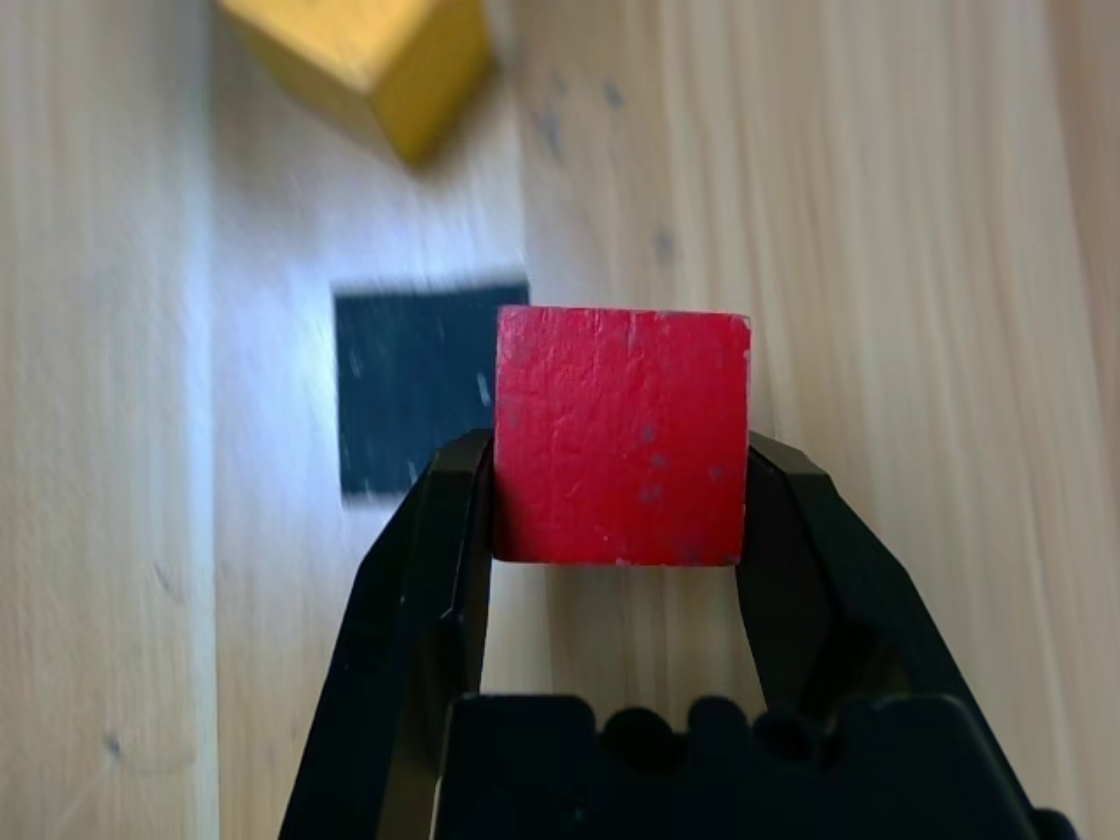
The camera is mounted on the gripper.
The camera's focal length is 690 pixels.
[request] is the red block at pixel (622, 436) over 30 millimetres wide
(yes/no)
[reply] Yes
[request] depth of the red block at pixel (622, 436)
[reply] It's about 113 millimetres away.
